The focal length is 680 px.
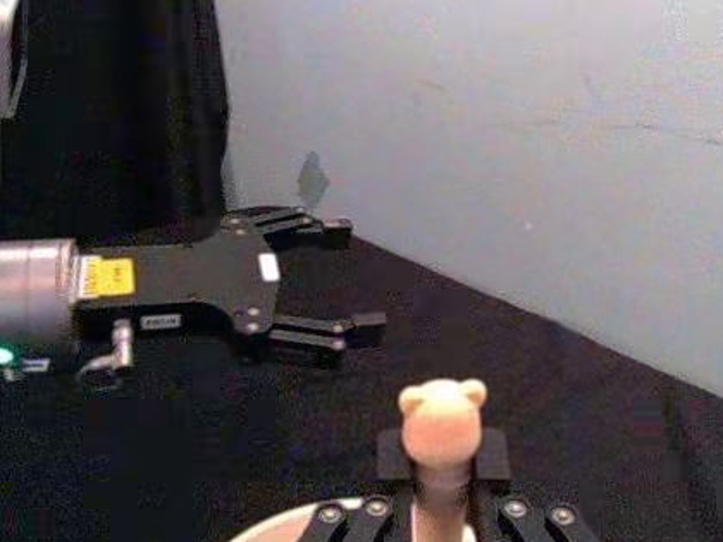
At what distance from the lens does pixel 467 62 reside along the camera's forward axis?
0.58 m

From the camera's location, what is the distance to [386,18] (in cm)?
65.0

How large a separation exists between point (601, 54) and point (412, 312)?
0.869 ft

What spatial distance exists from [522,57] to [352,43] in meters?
0.23

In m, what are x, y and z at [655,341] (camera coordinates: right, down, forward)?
(0.224, 0.054, 0.505)

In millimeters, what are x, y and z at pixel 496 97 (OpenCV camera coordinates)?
(116, -149, 567)

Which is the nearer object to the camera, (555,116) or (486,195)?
(555,116)

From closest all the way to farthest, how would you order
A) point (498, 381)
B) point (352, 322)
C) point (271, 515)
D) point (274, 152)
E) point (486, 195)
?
point (352, 322)
point (271, 515)
point (498, 381)
point (486, 195)
point (274, 152)

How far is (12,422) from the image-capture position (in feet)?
1.54

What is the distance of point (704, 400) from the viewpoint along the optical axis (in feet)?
1.50

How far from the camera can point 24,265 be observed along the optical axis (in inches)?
12.68

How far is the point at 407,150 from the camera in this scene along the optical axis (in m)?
0.68

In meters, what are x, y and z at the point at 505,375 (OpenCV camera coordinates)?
(0.107, 0.077, 0.499)

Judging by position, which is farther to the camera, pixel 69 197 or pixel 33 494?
pixel 69 197

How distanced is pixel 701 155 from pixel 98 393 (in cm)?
45.1

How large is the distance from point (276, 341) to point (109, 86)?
71.9 cm

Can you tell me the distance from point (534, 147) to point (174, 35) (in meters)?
0.56

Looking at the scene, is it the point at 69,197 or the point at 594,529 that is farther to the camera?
the point at 69,197

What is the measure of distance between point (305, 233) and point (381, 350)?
0.18 m

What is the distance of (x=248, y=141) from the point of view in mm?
938

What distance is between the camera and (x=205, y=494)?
1.310ft

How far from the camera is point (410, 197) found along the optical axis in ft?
2.28

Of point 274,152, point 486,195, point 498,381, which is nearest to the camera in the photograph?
point 498,381
